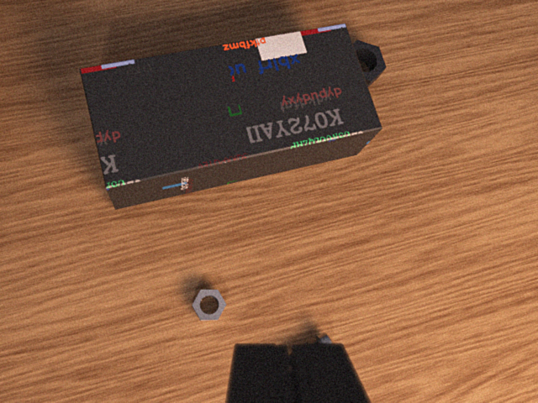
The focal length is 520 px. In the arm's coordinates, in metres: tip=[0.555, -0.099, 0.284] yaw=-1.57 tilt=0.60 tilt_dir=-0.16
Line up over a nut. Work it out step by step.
Nut: pixel (219, 302)
Where the gripper would land if it went straight down: (214, 359)
Gap right in the picture ≈ 0.002 m
Gap up in the picture ≈ 0.030 m
Picture right, in the arm's axes = (cos(yaw), sin(yaw)) = (cos(-1.57), sin(-1.57)) = (0.001, -1.000)
Picture up, in the arm's axes = (-sin(yaw), cos(yaw)) = (1.000, 0.001)
Move = gap right × picture right + gap up × picture up = 0.002 × (0.001, -1.000) + 0.030 × (1.000, 0.001) = (0.030, -0.002) m
New position = tip + move = (0.555, -0.099) + (0.030, -0.002) = (0.585, -0.101) m
Distance to move = √(0.030² + (-0.002)²) = 0.030 m
Already lined up (within 0.02 m)? 0.030 ≥ 0.02, so no
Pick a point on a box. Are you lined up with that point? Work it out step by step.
Box: pixel (227, 113)
Where the gripper would land if it went straight down: (214, 359)
Gap right in the picture ≈ 0.001 m
Gap up in the picture ≈ 0.124 m
Picture right, in the arm's axes = (cos(yaw), sin(yaw)) = (cos(-1.57), sin(-1.57)) = (0.001, -1.000)
Picture up, in the arm's axes = (-sin(yaw), cos(yaw)) = (1.000, 0.001)
Move = gap right × picture right + gap up × picture up = 0.001 × (0.001, -1.000) + 0.124 × (1.000, 0.001) = (0.124, -0.001) m
New position = tip + move = (0.555, -0.099) + (0.124, -0.001) = (0.679, -0.100) m
Distance to move = √(0.124² + (-0.001)²) = 0.124 m
Lined up (within 0.02 m)? 0.124 ≥ 0.02, so no
